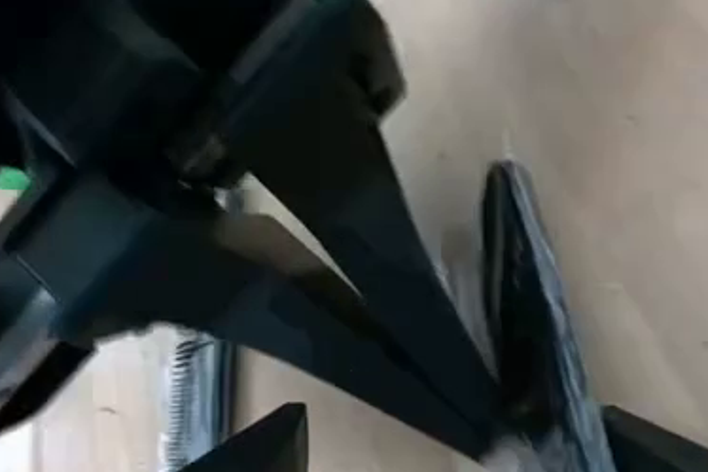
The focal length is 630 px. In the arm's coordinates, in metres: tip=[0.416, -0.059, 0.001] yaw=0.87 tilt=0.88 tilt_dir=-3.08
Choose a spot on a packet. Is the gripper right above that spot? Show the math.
Packet: pixel (534, 357)
Where the gripper would land: (488, 434)
Error right in the picture ≈ 0.009 m
Error up in the picture ≈ 0.014 m
Picture right, in the arm's axes = (cos(yaw), sin(yaw)) = (cos(0.87), sin(0.87)) = (0.645, 0.764)
Picture up, in the arm's axes = (-sin(yaw), cos(yaw)) = (-0.764, 0.645)
Move = error right * picture right + error up * picture up = 0.009 * (0.645, 0.764) + 0.014 * (-0.764, 0.645) = (-0.005, 0.016) m
Goal = tip + move = (0.416, -0.059) + (-0.005, 0.016) = (0.411, -0.043) m
Distance to move = sqrt((-0.005)^2 + 0.016^2) = 0.017 m
Lined up (within 0.02 m)? 0.017 < 0.02, so yes
